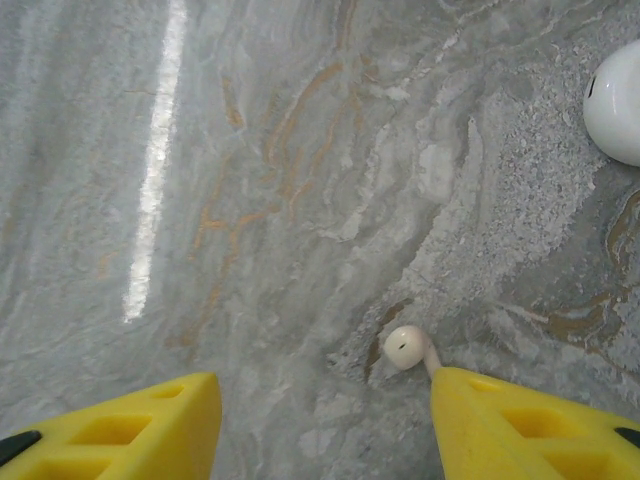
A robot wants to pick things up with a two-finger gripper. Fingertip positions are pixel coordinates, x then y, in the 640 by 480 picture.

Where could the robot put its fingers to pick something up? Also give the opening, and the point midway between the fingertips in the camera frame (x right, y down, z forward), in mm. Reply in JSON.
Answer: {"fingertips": [[398, 297], [419, 392]], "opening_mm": 40, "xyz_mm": [36, 43, 161]}

